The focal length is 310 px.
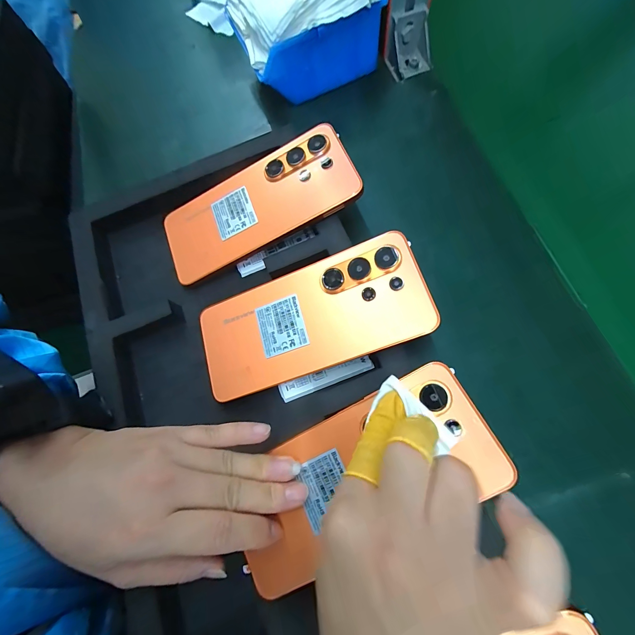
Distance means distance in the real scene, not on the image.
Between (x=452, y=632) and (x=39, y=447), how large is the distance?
0.228m

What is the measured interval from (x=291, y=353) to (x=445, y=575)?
5.77 inches

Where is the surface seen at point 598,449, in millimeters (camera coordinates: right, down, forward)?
(188, 88, 211)

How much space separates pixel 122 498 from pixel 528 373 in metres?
0.273

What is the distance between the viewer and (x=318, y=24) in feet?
0.890

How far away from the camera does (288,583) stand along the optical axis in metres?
0.192

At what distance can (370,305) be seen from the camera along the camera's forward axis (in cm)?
21.7

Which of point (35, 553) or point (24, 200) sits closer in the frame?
point (35, 553)

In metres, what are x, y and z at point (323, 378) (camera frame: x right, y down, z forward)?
(0.004, 0.046, 0.236)

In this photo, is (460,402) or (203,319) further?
(203,319)

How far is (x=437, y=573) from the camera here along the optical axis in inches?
4.33

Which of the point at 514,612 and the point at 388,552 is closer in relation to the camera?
the point at 514,612

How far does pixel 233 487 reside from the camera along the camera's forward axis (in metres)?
0.185

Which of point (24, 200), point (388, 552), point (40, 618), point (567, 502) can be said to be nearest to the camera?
point (388, 552)

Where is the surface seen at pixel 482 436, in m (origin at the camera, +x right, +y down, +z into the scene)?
(0.093, 0.067, 0.178)

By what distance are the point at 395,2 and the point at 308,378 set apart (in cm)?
35.5

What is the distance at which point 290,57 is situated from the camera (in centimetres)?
28.3

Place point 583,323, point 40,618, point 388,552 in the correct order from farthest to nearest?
point 583,323 > point 40,618 > point 388,552

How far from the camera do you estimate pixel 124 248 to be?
11.25 inches

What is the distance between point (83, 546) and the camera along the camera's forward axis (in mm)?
158

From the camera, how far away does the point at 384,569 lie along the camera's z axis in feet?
0.382

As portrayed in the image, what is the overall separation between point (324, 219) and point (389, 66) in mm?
213

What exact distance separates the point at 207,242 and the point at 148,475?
7.01 inches
